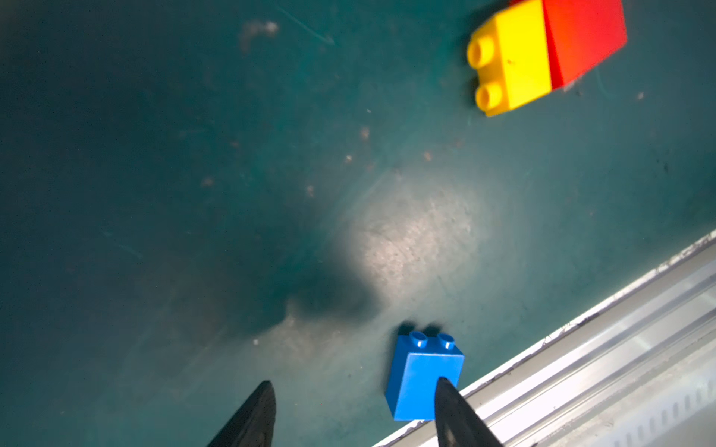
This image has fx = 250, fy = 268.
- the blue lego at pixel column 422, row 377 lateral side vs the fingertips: right
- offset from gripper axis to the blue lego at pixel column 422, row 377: right 0.036 meters, down 0.031 meters
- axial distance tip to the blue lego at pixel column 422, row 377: 0.023 meters
